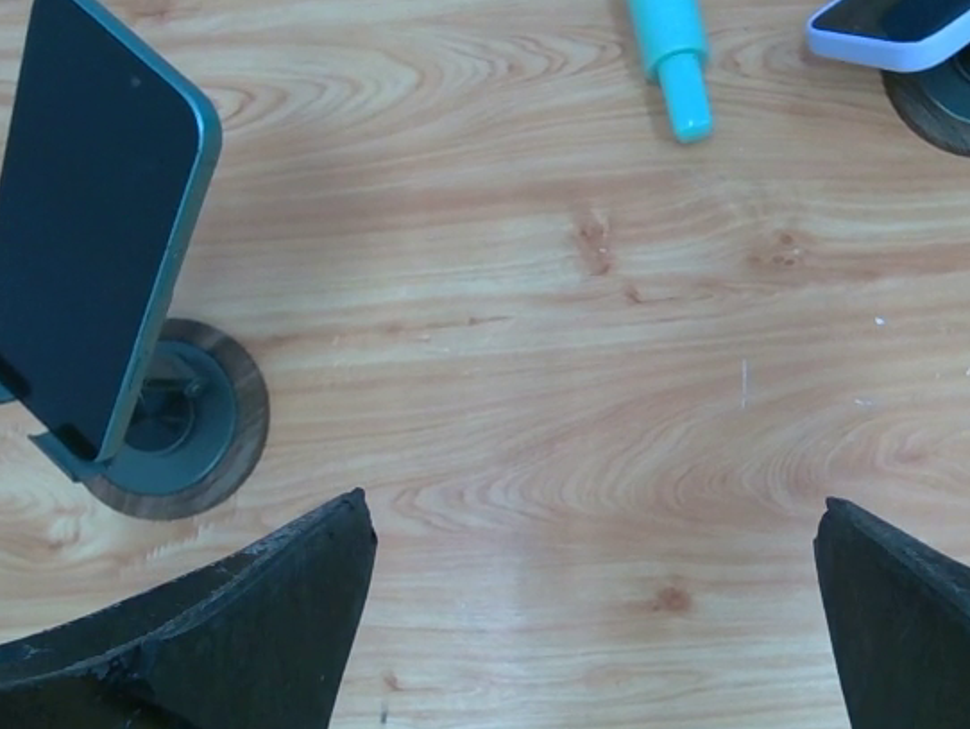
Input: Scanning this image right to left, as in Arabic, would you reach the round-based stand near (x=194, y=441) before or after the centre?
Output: After.
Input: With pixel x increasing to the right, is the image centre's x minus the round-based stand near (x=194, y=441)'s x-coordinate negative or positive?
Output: Positive.
